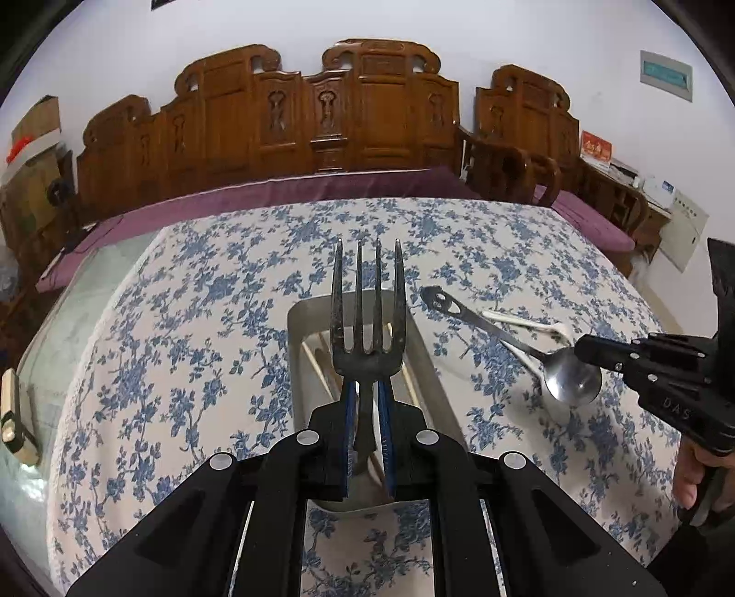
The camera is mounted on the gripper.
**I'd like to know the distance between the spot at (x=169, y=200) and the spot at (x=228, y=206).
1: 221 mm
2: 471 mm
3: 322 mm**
2

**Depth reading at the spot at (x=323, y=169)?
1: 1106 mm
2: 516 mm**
1

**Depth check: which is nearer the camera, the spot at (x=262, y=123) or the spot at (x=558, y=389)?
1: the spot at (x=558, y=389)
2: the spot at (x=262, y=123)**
1

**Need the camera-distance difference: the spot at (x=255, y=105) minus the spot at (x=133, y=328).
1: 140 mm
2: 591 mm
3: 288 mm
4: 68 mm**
2

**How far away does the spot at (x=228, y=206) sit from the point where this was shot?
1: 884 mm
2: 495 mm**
1

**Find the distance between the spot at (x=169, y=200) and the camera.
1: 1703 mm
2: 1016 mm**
2

